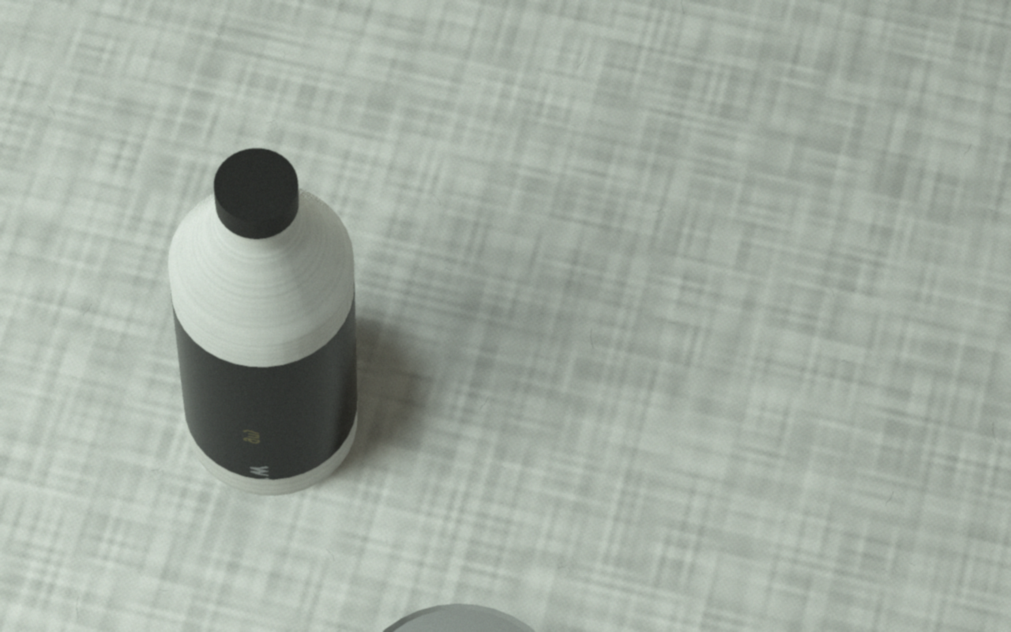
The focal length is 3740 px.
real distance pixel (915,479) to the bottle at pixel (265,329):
0.29 meters
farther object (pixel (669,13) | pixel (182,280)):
pixel (669,13)
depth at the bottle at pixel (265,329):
1.36 meters
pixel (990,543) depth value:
1.47 meters
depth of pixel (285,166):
1.33 meters
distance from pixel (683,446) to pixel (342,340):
0.17 meters
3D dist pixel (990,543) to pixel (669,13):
0.27 meters
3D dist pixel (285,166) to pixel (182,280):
0.07 meters
